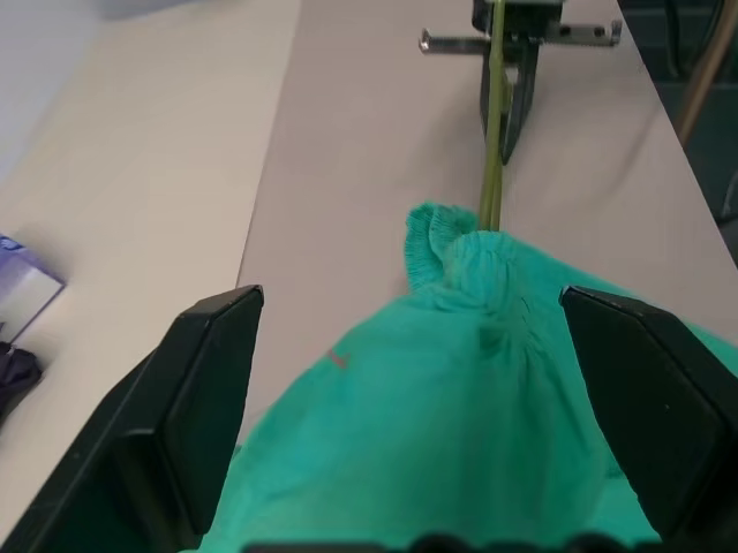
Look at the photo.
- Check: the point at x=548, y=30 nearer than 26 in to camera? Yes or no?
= Yes.
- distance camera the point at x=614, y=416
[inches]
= 3.3
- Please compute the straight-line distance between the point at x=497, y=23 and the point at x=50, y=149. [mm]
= 603
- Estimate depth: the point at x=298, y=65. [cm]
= 55.0
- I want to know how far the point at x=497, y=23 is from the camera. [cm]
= 30.3
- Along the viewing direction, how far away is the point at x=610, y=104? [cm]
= 38.4
